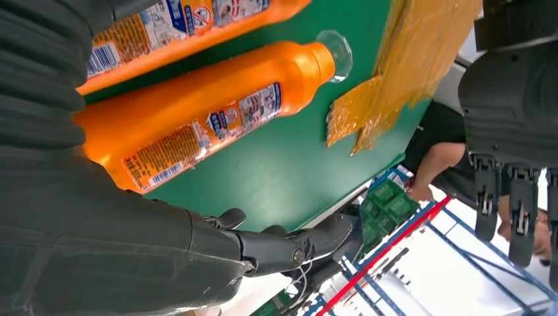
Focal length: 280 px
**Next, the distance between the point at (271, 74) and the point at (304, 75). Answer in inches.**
1.4 in

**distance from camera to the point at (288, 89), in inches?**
11.6 in

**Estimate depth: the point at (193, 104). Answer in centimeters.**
24.1 cm

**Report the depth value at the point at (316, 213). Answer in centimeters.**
81.4 cm

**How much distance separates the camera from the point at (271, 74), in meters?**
0.280 m

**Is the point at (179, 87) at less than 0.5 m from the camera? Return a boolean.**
true

